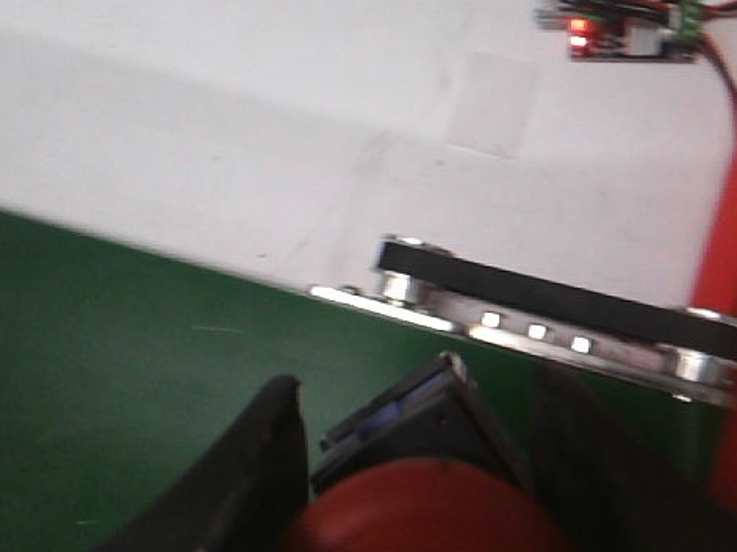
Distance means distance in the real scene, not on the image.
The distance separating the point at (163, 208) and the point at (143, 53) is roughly 6.8 cm.
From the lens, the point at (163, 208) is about 31.7 cm away.
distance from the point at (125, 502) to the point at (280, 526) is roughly 14.8 cm
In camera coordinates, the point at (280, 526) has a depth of 10.0 cm.
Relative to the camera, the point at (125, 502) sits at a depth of 23.2 cm.
